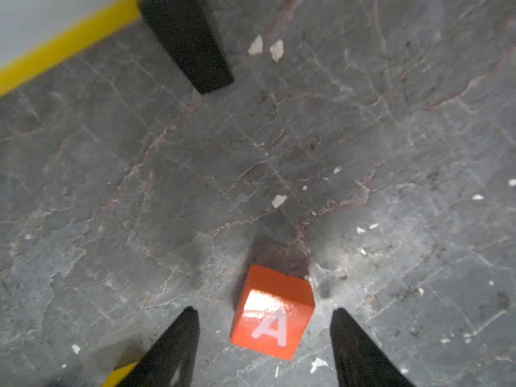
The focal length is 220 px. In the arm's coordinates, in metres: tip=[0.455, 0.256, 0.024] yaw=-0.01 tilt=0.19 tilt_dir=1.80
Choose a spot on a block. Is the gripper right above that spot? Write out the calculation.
Block: pixel (272, 315)
Going straight down, the gripper lands at: (269, 316)
Offset right in the image: about 0.001 m
Offset up in the image: about 0.003 m
Image right, in the arm's axes = (cos(yaw), sin(yaw)) = (cos(-0.01), sin(-0.01)) = (1.000, -0.010)
Image up, in the arm's axes = (-sin(yaw), cos(yaw)) = (0.010, 1.000)
Move = offset right * image right + offset up * image up = 0.001 * (1.000, -0.010) + 0.003 * (0.010, 1.000) = (0.001, 0.003) m
New position = tip + move = (0.455, 0.256) + (0.001, 0.003) = (0.456, 0.259) m
Distance to move = sqrt(0.001^2 + 0.003^2) = 0.003 m
Lined up (within 0.02 m)? 0.003 < 0.02, so yes
